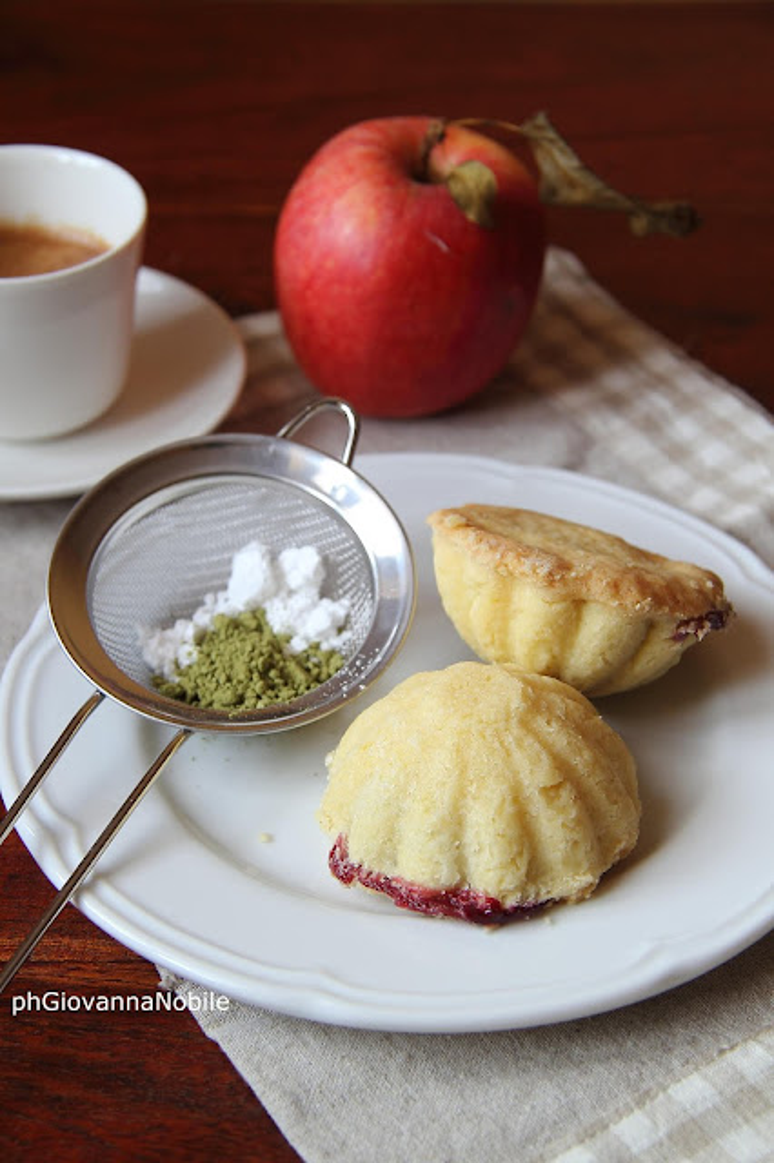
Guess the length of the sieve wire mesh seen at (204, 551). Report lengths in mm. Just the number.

64

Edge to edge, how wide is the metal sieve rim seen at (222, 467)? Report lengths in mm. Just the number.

84

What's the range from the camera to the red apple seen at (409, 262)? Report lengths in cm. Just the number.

49.4

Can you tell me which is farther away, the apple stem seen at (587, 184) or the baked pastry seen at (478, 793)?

apple stem

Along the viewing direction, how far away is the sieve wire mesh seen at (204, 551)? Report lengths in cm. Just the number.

47.0

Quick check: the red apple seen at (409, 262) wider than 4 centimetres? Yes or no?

yes

